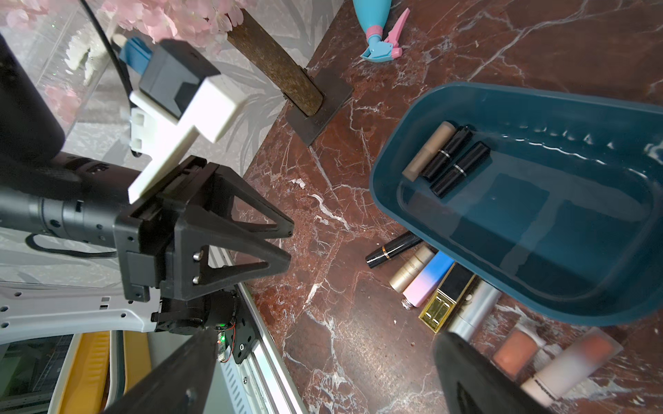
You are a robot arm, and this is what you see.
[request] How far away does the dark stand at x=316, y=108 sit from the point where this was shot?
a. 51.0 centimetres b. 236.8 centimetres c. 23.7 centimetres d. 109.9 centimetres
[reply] a.
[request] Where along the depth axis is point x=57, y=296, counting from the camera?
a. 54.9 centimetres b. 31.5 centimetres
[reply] b.
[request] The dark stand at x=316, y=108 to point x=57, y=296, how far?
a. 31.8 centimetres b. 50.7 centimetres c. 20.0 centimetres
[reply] b.
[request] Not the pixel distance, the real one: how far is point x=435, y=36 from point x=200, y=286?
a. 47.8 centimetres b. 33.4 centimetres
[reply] a.
